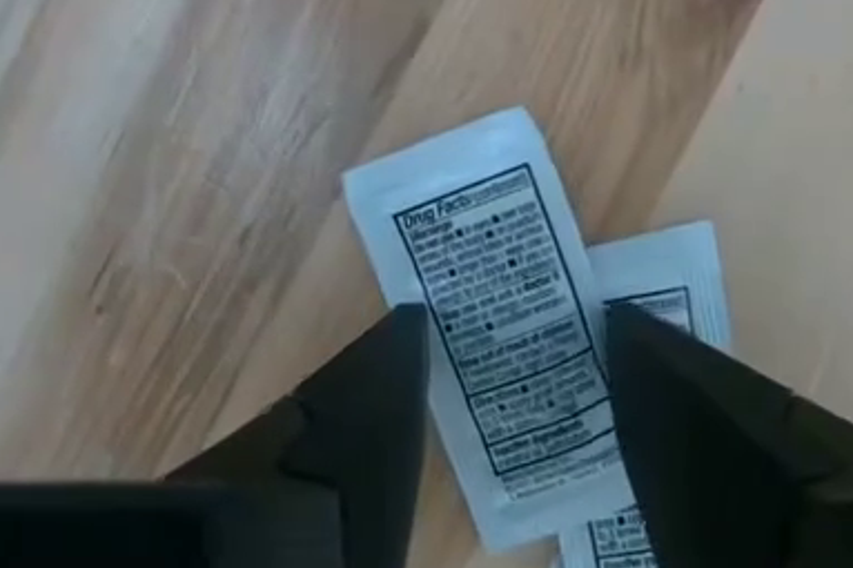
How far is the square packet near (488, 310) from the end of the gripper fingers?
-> 0.7 centimetres.
